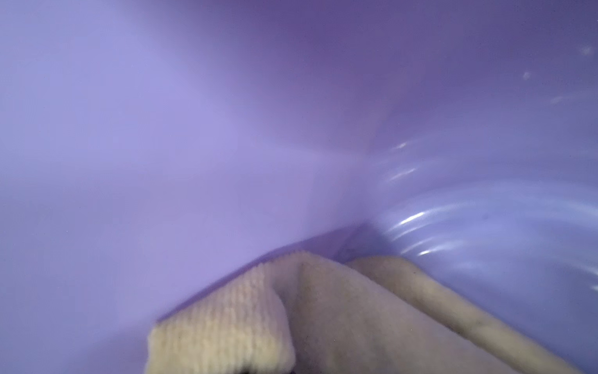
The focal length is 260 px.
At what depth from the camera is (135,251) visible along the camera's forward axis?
0.059 m

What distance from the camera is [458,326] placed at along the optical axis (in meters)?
0.119

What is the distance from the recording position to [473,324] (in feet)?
0.392

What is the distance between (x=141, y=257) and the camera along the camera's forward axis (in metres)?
0.061

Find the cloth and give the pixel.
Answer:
(225, 327)
